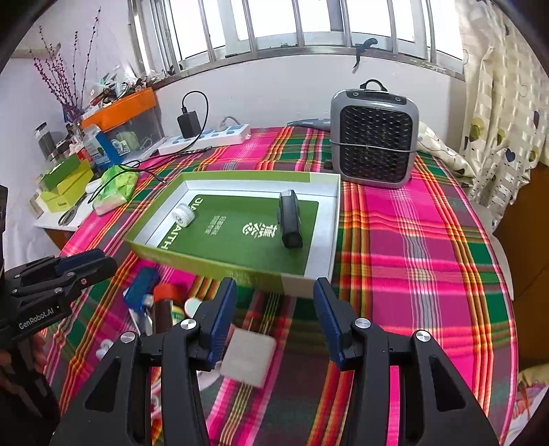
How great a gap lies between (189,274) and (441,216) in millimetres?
320

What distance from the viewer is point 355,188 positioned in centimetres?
27.0

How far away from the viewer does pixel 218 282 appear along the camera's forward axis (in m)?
0.200

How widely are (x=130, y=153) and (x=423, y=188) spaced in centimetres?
80.0

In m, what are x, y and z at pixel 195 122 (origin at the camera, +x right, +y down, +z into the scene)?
(-0.199, -0.277, 0.466)

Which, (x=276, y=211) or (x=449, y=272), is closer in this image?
(x=449, y=272)

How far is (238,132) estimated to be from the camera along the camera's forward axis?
0.439 meters

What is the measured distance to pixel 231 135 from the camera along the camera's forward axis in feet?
1.429

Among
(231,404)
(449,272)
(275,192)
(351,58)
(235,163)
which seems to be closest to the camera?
(231,404)

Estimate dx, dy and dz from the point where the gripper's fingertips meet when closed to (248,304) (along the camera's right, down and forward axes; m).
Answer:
(-0.023, 0.029, 0.051)

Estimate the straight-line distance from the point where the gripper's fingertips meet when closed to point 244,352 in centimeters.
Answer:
5.5

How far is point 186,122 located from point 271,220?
390 mm

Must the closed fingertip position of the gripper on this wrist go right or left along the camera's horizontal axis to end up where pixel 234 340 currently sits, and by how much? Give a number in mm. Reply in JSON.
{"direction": "left", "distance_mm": 30}

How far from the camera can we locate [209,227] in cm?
25.6

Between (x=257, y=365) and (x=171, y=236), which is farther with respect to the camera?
(x=171, y=236)

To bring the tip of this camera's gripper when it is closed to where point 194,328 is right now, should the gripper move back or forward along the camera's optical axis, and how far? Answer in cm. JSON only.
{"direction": "back", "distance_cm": 5.6}

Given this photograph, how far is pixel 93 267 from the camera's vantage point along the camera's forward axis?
125 millimetres

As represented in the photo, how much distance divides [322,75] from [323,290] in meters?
0.609

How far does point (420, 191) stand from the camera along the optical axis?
0.255m

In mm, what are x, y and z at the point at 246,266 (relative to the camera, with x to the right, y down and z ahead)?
(-26, 36, 208)

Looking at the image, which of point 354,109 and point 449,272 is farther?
point 354,109

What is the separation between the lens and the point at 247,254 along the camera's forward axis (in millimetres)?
219

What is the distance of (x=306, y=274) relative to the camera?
19.1 cm

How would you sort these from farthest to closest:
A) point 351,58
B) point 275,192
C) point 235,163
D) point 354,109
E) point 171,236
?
1. point 351,58
2. point 235,163
3. point 275,192
4. point 171,236
5. point 354,109

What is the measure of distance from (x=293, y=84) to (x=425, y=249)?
1.841ft

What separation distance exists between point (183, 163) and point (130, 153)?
0.329 m

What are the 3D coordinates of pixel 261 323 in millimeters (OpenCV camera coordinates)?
(-10, 78, 165)
